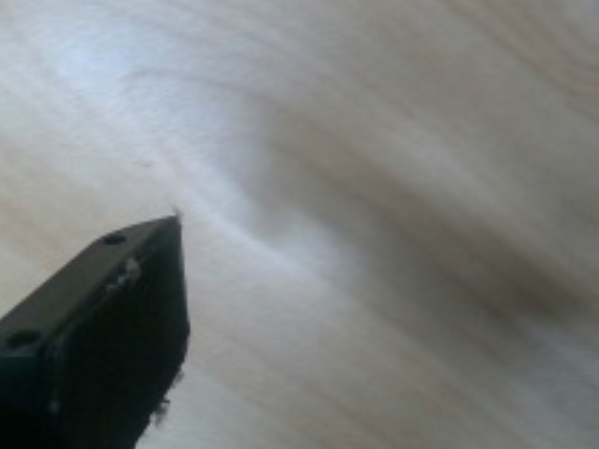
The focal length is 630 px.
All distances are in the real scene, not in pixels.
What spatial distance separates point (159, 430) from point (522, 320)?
85 mm

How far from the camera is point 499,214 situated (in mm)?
120

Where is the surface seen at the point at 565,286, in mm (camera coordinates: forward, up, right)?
(122, -13, 54)

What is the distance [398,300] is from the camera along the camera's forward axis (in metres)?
0.13

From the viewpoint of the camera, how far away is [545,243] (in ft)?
0.39

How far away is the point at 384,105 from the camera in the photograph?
0.12 meters

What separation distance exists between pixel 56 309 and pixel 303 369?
7.4 centimetres

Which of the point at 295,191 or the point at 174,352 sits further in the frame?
the point at 295,191

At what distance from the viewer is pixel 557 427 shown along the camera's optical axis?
0.13 metres

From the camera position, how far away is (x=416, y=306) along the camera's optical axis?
128mm

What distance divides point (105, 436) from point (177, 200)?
2.47 inches

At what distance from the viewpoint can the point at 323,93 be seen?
4.73 inches

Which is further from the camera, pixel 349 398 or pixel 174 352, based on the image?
pixel 349 398

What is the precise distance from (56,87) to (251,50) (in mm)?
41

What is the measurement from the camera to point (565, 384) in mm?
127

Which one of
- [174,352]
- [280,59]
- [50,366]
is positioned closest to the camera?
[50,366]

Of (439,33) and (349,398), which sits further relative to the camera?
(349,398)

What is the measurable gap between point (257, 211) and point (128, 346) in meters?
0.05

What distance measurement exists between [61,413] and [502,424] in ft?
0.32

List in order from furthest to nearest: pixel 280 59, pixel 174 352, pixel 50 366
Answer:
1. pixel 280 59
2. pixel 174 352
3. pixel 50 366

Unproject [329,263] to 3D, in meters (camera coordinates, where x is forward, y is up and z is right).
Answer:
(0.129, -0.008, 0.007)

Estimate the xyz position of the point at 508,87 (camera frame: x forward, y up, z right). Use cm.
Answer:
(11.3, 2.6, 3.9)

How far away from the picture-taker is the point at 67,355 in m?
0.07
